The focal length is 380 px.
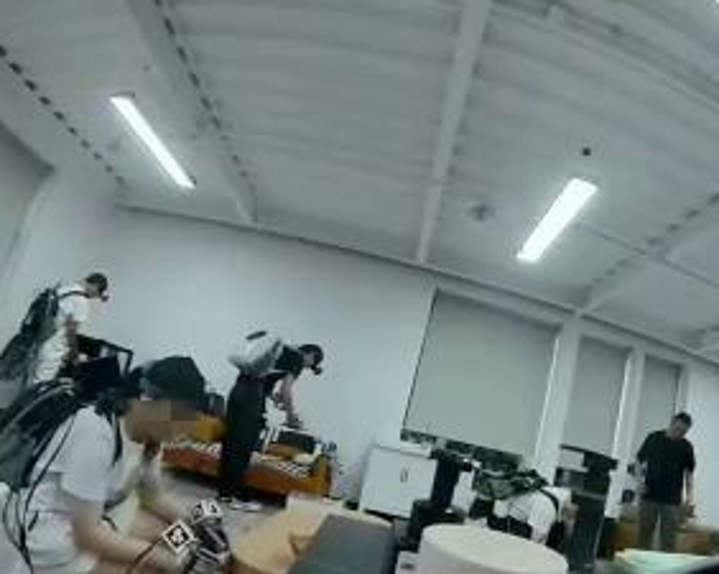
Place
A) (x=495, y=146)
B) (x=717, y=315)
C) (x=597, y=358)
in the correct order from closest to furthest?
(x=495, y=146) → (x=717, y=315) → (x=597, y=358)

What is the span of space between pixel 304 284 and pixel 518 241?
227.3 centimetres

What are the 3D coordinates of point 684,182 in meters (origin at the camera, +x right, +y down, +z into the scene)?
(2.072, -0.844, 2.070)

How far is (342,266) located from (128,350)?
2497 millimetres

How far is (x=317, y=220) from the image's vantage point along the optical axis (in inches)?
170.78

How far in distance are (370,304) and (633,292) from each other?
109.54 inches

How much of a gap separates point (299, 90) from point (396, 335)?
248.6 centimetres

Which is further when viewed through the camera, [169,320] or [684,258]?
[169,320]

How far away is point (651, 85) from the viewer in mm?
1674

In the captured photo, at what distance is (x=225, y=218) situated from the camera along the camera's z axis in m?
4.511

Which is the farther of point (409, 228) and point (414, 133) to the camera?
point (409, 228)

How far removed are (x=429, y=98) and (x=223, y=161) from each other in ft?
6.533

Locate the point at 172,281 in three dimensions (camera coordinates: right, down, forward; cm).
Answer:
(-208.7, -12.2, 435.5)

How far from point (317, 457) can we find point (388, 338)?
58.61 inches

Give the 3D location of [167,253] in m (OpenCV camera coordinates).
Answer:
(-2.189, -0.442, 4.473)

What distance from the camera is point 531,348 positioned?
4079 millimetres

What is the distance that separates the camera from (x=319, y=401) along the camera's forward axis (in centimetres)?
389.9

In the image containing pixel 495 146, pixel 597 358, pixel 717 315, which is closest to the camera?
pixel 495 146

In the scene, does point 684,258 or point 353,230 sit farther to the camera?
point 353,230

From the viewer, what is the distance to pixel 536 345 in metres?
4.090

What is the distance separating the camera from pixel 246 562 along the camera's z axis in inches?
35.81

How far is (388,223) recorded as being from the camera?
3970 mm

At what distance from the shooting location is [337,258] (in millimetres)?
4443
